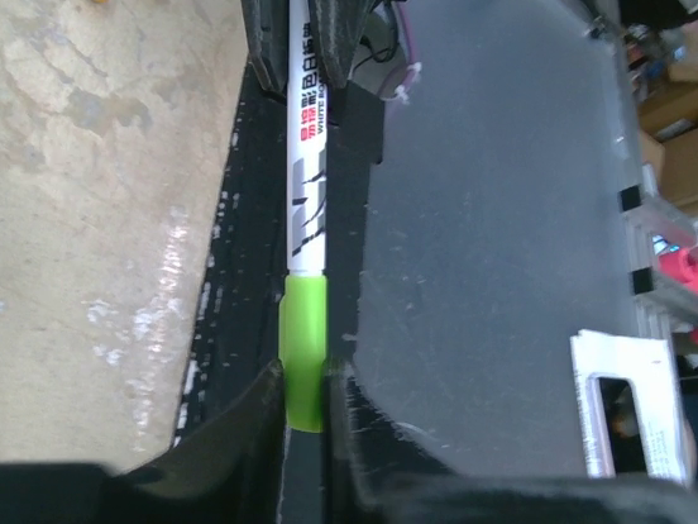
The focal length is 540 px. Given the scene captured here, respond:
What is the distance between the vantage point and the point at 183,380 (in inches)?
11.65

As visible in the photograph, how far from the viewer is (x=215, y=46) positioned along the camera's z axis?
1.236 feet

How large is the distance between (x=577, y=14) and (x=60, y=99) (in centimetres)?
74.0

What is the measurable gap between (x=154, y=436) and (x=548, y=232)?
43.7cm

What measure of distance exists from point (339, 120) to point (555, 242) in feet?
0.928

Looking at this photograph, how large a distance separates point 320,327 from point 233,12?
330 millimetres

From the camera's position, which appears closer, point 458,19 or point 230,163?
point 230,163

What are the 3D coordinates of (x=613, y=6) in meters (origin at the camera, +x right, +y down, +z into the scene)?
(0.431, -0.414, 0.891)

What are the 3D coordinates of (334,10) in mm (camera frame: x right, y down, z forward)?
(-4, -60, 132)

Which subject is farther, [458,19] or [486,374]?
[458,19]

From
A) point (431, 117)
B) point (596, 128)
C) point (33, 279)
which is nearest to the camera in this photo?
point (33, 279)

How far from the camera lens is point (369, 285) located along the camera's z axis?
0.389 m

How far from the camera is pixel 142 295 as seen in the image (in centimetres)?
29.5

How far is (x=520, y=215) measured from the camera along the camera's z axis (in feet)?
1.773

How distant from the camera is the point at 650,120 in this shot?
2.440 meters

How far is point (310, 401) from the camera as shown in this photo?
0.461 feet

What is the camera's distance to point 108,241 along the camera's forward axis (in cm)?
29.2

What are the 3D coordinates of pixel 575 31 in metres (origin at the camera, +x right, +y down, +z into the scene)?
(0.318, -0.323, 0.767)

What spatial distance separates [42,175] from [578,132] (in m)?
0.607

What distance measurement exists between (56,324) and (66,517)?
266mm

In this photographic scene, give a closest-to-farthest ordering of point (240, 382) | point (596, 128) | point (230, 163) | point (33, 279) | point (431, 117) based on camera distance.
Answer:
point (33, 279) < point (240, 382) < point (230, 163) < point (431, 117) < point (596, 128)

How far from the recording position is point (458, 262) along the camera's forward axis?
0.459 meters

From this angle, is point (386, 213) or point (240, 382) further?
point (386, 213)
